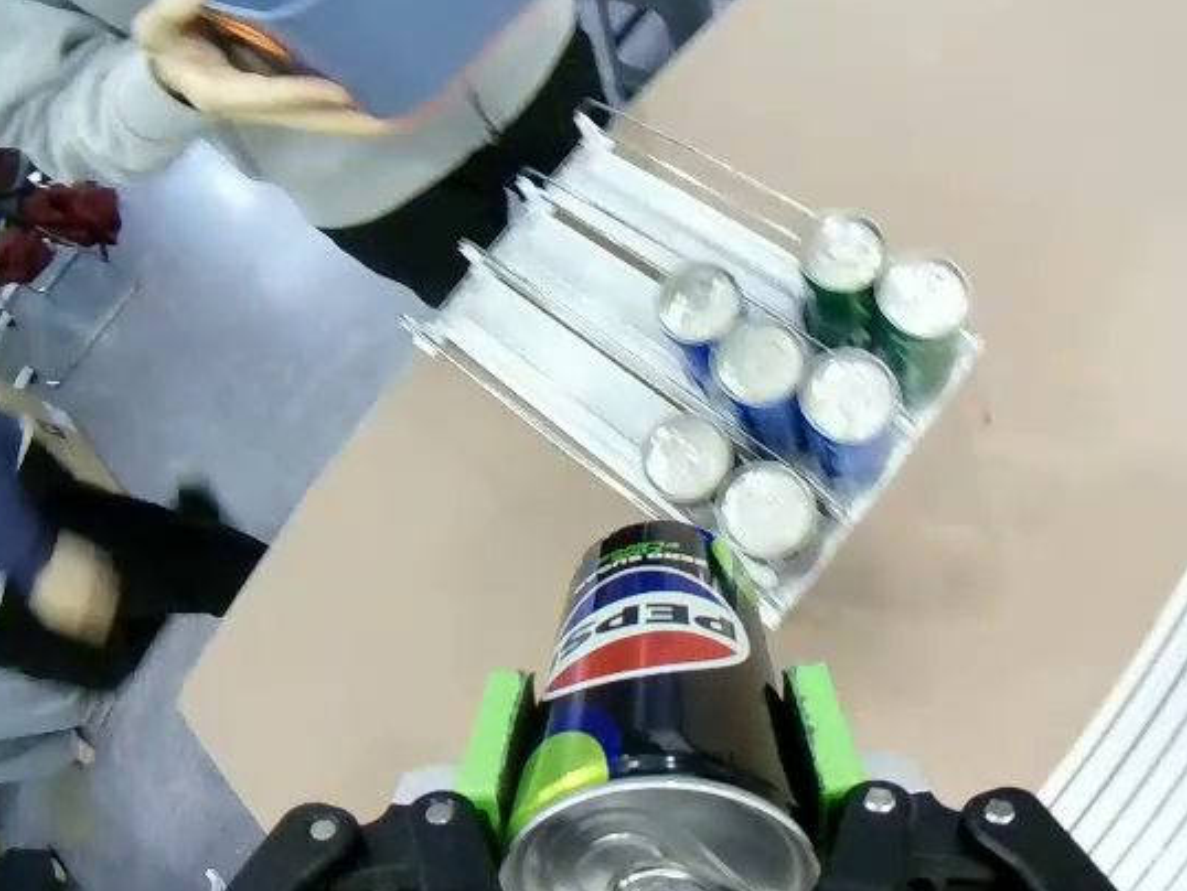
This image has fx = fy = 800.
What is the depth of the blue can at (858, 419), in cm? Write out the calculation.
Real size ~ 4.9 cm
Edges: (804, 419), (896, 419)
Apparent size = 896 - 804 = 92 px
Distance = focal length * real size / apparent size = 800 * 4.9 / 92 = 42.6 cm
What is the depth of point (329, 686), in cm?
59.8
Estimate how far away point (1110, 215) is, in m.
0.541
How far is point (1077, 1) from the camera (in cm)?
59.3
